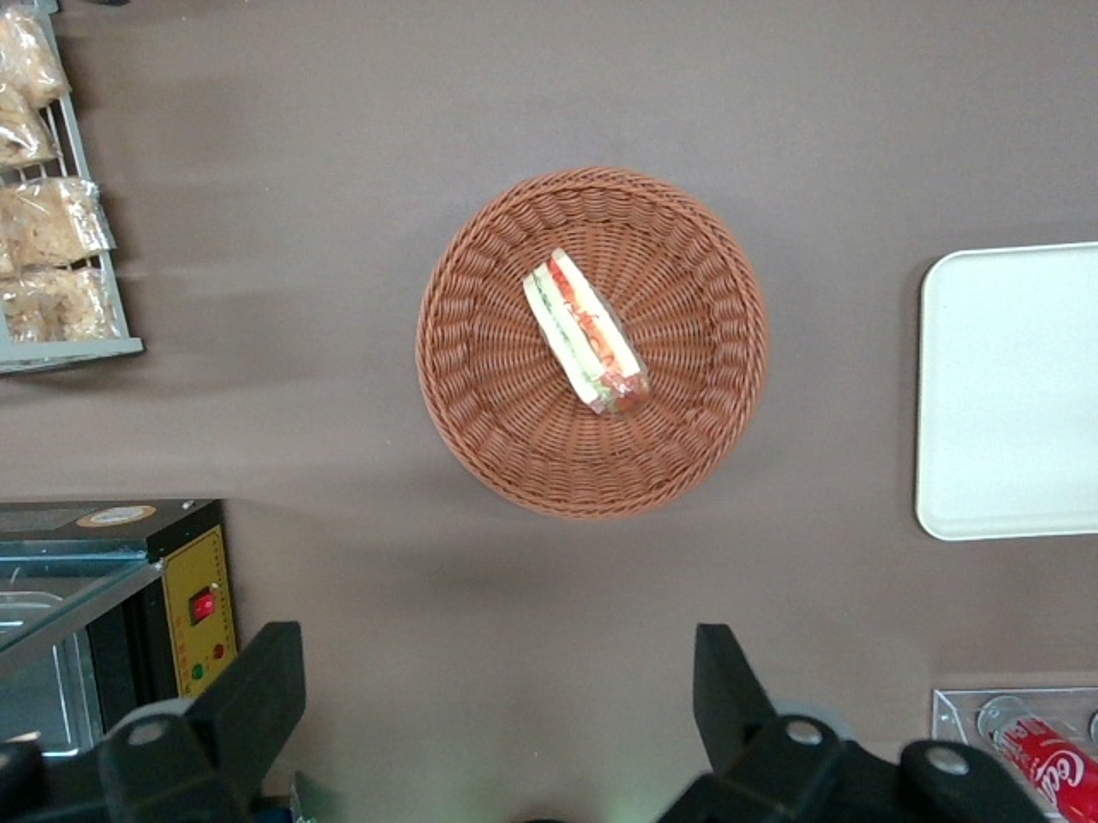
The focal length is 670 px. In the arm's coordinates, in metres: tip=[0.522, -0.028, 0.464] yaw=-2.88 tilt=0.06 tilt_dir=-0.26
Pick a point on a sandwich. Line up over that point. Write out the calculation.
Sandwich: pixel (584, 335)
Spot straight below the gripper: (562, 409)
Error right in the picture ≈ 0.020 m
Error up in the picture ≈ 0.068 m
Picture right, in the arm's axes = (cos(yaw), sin(yaw)) = (cos(-2.88), sin(-2.88)) = (-0.966, -0.259)
Picture up, in the arm's axes = (-sin(yaw), cos(yaw)) = (0.259, -0.966)
Move = error right × picture right + error up × picture up = 0.020 × (-0.966, -0.259) + 0.068 × (0.259, -0.966) = (-0.002, -0.071) m
New position = tip + move = (0.522, -0.028) + (-0.002, -0.071) = (0.520, -0.099) m
Distance to move = √((-0.002)² + (-0.071)²) = 0.071 m
Lined up to begin with (within 0.02 m)? 0.071 ≥ 0.02, so no
